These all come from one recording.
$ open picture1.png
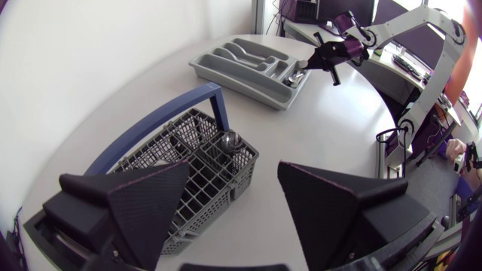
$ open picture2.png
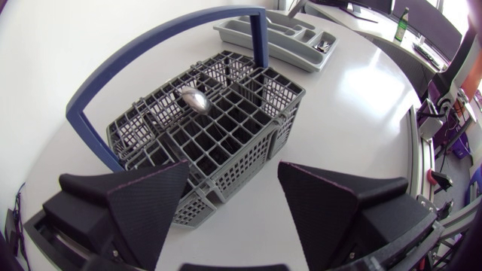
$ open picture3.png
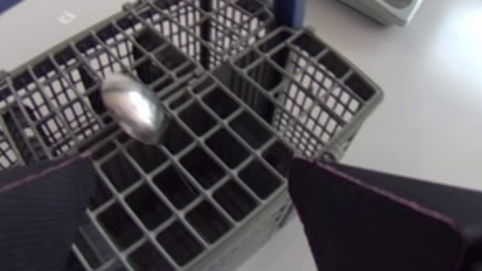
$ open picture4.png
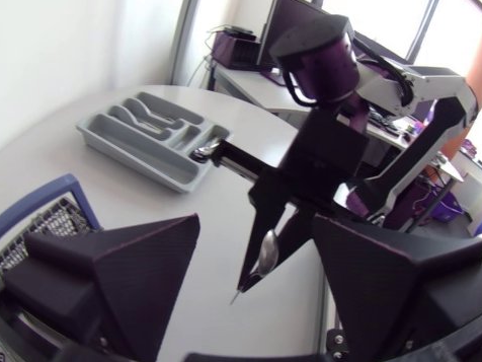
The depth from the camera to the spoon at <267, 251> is 14 cm.
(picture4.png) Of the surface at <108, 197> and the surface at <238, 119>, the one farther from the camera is the surface at <238, 119>.
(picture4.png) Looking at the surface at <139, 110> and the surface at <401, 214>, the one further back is the surface at <401, 214>.
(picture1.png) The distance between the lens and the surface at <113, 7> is 38 cm.
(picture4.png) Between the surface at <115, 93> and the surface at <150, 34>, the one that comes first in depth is the surface at <115, 93>.
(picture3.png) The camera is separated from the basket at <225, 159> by 17 cm.
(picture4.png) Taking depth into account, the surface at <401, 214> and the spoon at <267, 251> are 182 cm apart.
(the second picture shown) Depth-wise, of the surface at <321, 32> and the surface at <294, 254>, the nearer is the surface at <294, 254>.
